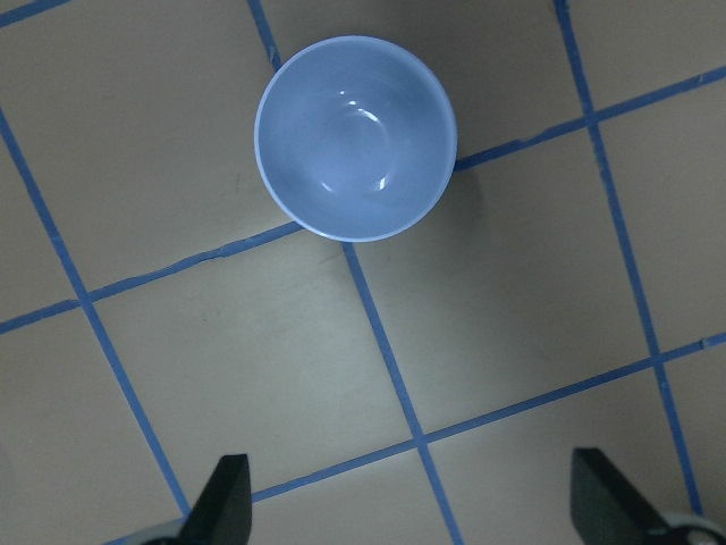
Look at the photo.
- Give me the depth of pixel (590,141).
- 46.4 cm.
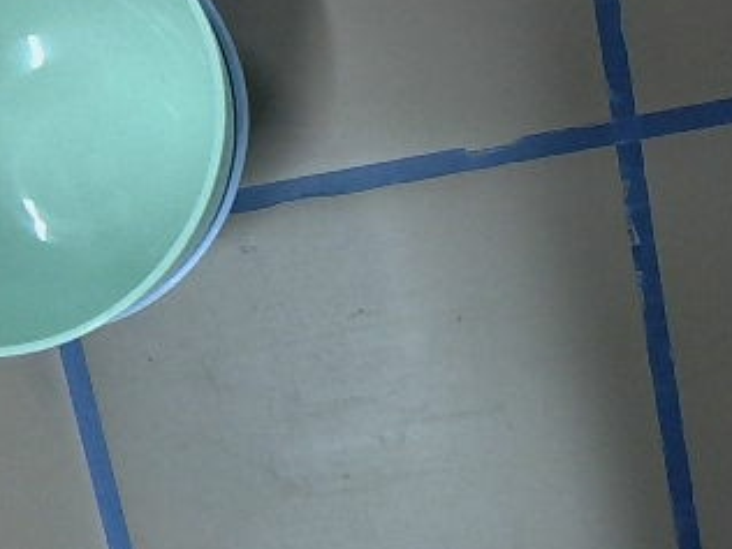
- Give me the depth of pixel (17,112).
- 42.9 cm.
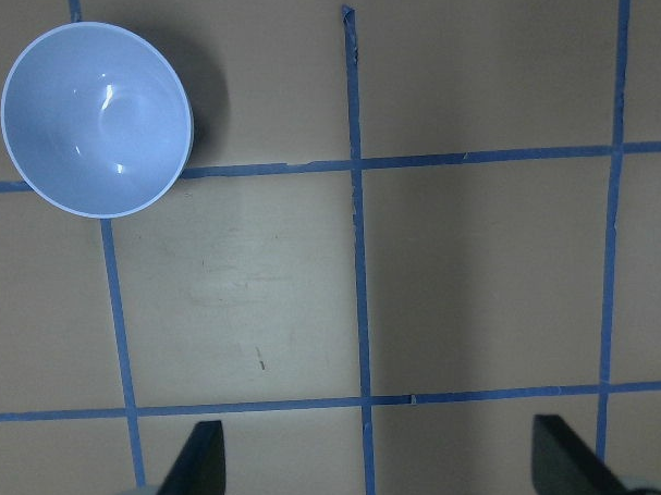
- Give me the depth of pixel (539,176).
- 46.8 cm.
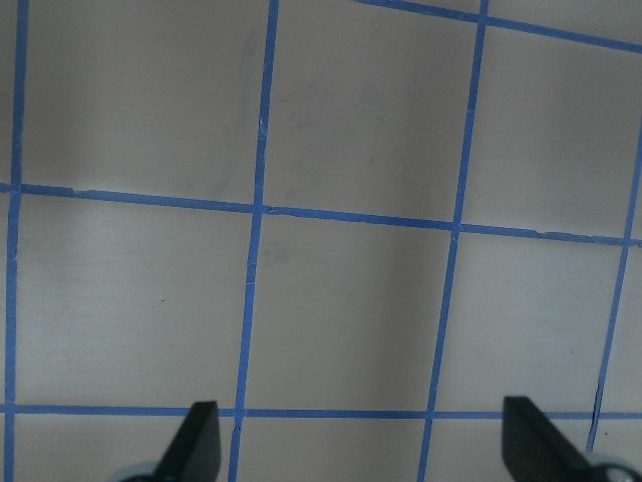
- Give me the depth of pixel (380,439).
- 57.4 cm.
